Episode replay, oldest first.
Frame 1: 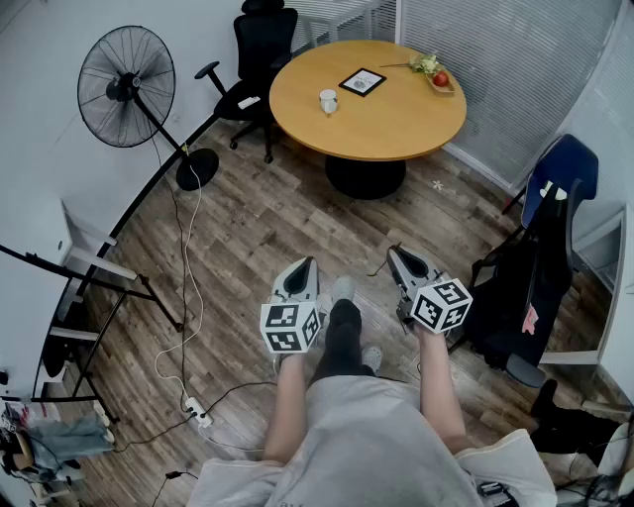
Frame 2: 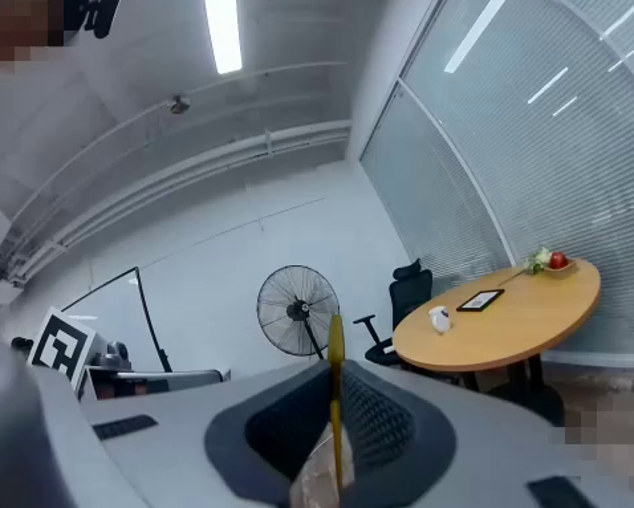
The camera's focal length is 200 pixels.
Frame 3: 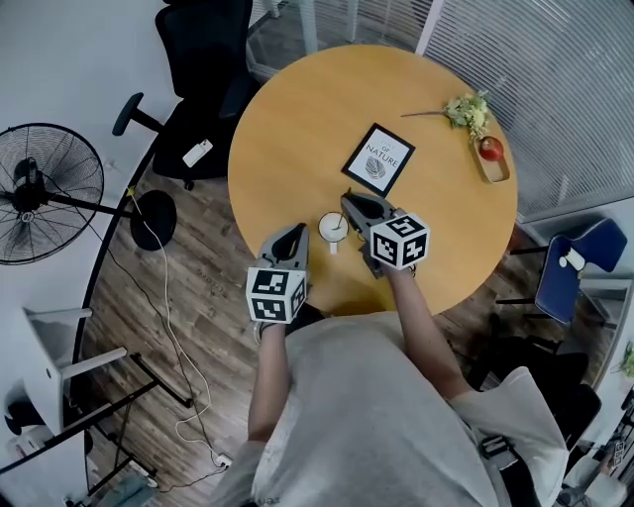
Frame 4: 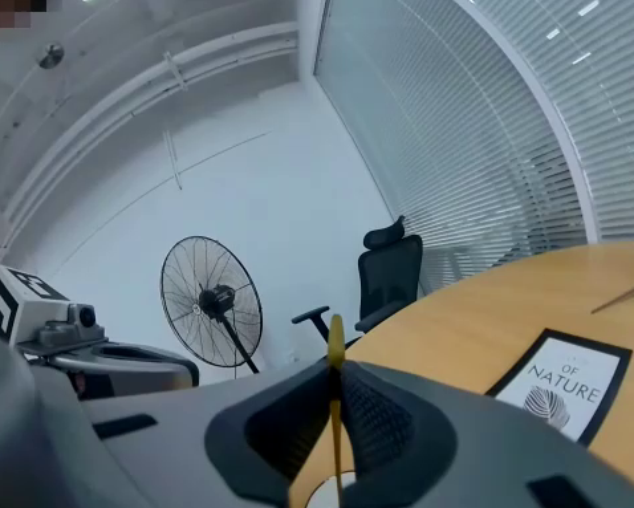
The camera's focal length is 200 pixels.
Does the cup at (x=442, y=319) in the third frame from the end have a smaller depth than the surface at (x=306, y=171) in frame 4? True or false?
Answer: true
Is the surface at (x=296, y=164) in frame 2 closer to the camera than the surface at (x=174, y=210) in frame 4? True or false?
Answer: false
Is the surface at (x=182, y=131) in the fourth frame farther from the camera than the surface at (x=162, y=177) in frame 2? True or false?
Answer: false
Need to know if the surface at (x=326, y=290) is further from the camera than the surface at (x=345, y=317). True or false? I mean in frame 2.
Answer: false
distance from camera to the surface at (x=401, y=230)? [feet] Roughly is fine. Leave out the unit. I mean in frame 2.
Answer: 6
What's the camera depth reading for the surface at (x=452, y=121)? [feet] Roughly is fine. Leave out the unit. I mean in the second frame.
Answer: 3
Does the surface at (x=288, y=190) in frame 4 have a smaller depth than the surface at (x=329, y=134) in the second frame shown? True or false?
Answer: true
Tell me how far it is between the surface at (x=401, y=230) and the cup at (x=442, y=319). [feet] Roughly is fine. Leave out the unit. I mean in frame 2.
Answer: 5
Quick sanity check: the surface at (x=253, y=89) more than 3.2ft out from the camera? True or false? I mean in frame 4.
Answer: true
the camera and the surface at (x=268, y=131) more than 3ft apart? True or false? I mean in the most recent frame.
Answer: true
